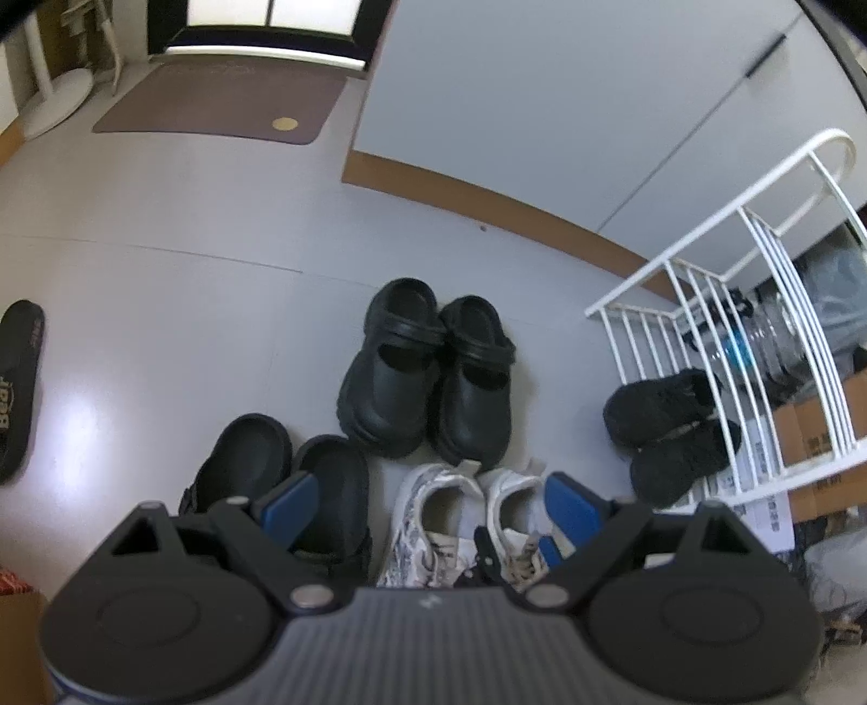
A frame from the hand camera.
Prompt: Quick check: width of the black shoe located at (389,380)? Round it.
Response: Around 10 cm, I'd say.

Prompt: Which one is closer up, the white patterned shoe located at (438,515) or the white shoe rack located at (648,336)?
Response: The white patterned shoe is nearer the lens.

